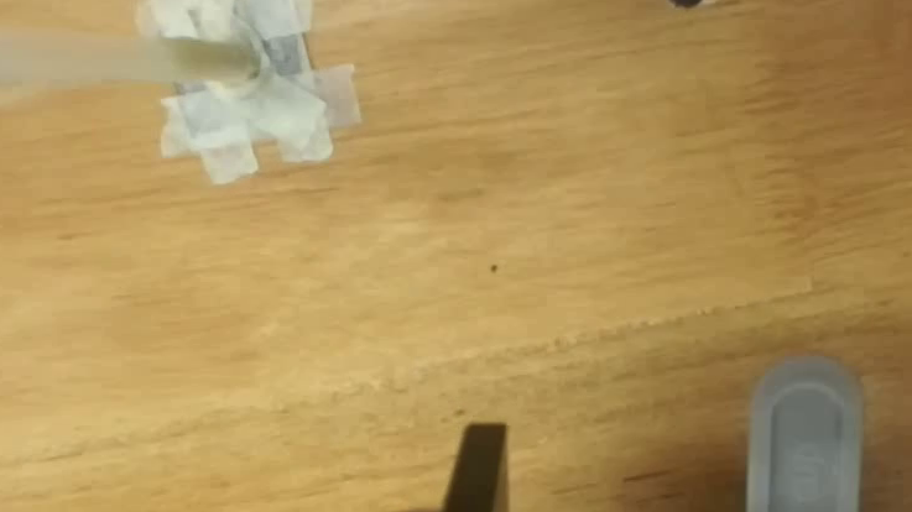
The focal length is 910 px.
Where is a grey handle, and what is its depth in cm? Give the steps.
Location: (803, 495)
Opposite edges: (745, 505), (859, 510)
Size in the image = √((859 − 745)² + (510 − 505)²) = 114 px
Actual size ≈ 1.9 cm
Depth = focal length × actual size / size in the image = 910 × 1.9 / 114 = 15.2 cm
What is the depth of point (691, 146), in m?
0.199
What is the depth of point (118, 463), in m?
0.239
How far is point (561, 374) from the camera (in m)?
0.218
